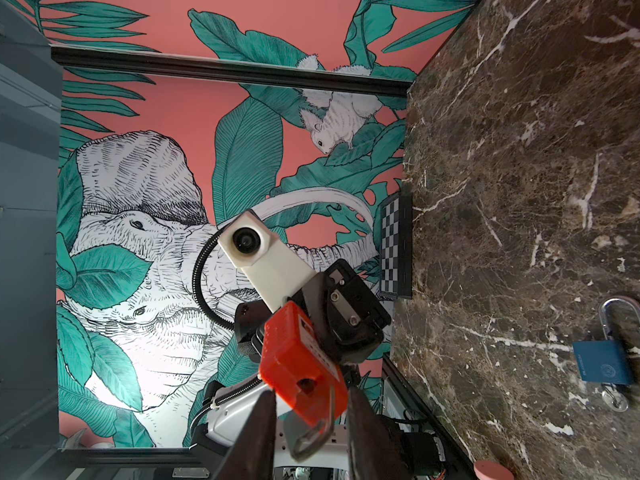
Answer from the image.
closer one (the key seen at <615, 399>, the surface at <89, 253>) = the key seen at <615, 399>
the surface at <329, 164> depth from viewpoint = 78.9 cm
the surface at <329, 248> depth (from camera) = 78.9 cm
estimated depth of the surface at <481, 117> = 45.7 cm
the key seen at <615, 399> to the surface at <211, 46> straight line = 89.9 cm
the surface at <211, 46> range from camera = 67.2 cm
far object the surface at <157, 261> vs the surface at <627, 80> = the surface at <157, 261>
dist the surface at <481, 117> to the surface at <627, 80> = 19.7 cm
